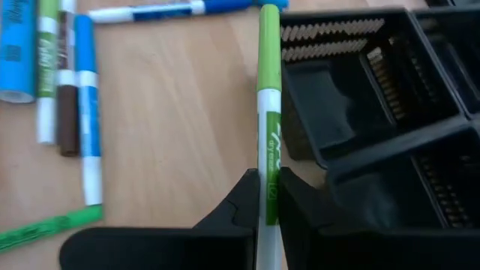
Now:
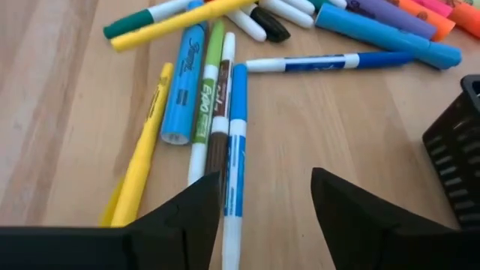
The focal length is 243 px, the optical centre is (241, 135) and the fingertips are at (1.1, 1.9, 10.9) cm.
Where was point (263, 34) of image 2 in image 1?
out of view
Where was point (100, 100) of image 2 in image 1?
out of view
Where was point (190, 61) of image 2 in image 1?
[16, 14]
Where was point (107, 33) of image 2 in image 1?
out of view
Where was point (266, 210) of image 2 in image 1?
[126, 147]
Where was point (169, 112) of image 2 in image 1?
[1, 69]
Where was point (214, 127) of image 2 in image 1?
[59, 80]
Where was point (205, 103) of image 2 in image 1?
[46, 57]
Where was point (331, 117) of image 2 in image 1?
[183, 61]
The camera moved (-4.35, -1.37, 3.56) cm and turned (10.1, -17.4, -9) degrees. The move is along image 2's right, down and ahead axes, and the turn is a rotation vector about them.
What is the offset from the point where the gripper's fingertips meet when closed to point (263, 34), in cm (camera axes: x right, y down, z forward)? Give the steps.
Match in image 1: out of view, so can't triangulate
Estimated depth ≈ 19.6 cm
Right of the camera ≈ 1.8 cm
Down from the camera ≈ -8.3 cm
From the fingertips = (right, down, depth) - fingertips = (1.8, -8.3, 19.6) - (1.1, 1.9, 10.9) = (0.7, -10.2, 8.7) cm
Between the fingers? no
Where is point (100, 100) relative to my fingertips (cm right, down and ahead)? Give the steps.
Match in image 1: out of view, so can't triangulate
Estimated depth ≈ 16.2 cm
Right of the camera = (x - centre x) * depth / focal length = (100 - 241) * 16.2 / 243 = -9.4 cm
Down from the camera = (y - centre y) * depth / focal length = (100 - 135) * 16.2 / 243 = -2.3 cm
From the fingertips = (right, down, depth) - fingertips = (-9.4, -2.3, 16.2) - (1.1, 1.9, 10.9) = (-10.5, -4.2, 5.3) cm
Between the fingers? no
